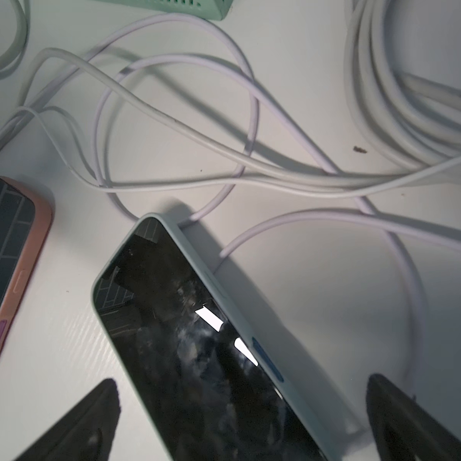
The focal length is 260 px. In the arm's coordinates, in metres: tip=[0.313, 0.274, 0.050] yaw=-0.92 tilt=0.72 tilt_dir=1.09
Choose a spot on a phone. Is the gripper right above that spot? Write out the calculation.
Phone: pixel (202, 339)
Going straight down, the gripper lands at: (254, 369)
Offset right in the picture: about -0.026 m
Offset up in the picture: about 0.009 m
Picture right, in the arm's axes = (cos(yaw), sin(yaw)) = (cos(-0.92), sin(-0.92)) = (0.606, -0.796)
Picture up, in the arm's axes = (-sin(yaw), cos(yaw)) = (0.796, 0.606)
Move = offset right * picture right + offset up * picture up = -0.026 * (0.606, -0.796) + 0.009 * (0.796, 0.606) = (-0.009, 0.026) m
Goal = tip + move = (0.313, 0.274) + (-0.009, 0.026) = (0.304, 0.300) m
Distance to move = sqrt((-0.009)^2 + 0.026^2) = 0.028 m
Lined up (within 0.02 m)? 0.028 >= 0.02, so no
